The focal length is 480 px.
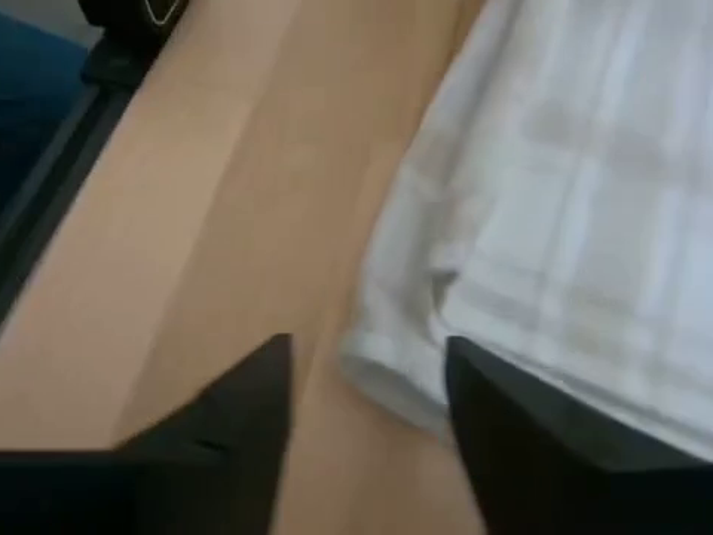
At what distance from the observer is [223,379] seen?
78 mm

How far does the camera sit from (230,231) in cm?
15.4

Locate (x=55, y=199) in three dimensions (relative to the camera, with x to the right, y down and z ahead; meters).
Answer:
(-0.100, -0.023, 0.154)

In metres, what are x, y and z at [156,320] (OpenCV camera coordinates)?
(-0.059, 0.016, 0.140)

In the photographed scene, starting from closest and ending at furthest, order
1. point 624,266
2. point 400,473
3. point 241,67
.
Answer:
point 400,473, point 624,266, point 241,67

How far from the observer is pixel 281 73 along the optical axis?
184 millimetres

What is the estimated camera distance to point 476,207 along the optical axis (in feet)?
0.517

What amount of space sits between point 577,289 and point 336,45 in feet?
0.420

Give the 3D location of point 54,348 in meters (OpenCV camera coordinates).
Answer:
(-0.087, 0.023, 0.134)

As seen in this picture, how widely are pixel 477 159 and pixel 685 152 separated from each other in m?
0.075

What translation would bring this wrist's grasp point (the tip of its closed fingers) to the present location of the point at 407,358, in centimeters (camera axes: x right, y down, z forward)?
(1.0, 0.6, 2.7)

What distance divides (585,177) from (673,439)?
3.35 inches

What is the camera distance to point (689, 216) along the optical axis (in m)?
0.164

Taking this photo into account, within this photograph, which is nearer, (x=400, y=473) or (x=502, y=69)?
(x=400, y=473)

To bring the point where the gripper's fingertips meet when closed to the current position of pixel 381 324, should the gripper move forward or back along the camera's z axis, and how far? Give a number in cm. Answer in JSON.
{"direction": "forward", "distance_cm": 3.3}

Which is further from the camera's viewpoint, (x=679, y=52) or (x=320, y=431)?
(x=679, y=52)

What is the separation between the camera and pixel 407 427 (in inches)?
5.21

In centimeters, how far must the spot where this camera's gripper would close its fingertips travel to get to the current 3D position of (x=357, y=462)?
3.7

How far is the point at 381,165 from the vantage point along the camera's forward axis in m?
0.169

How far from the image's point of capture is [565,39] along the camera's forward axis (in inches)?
7.76

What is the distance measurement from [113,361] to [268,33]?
139 mm

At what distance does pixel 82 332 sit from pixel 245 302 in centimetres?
4.8

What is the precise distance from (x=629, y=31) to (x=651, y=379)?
14.2 cm

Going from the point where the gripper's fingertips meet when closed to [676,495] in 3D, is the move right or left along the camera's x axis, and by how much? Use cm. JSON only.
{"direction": "right", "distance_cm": 2.6}

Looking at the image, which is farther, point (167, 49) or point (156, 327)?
point (167, 49)

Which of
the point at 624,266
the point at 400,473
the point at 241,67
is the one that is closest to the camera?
the point at 400,473

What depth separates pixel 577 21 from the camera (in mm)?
202
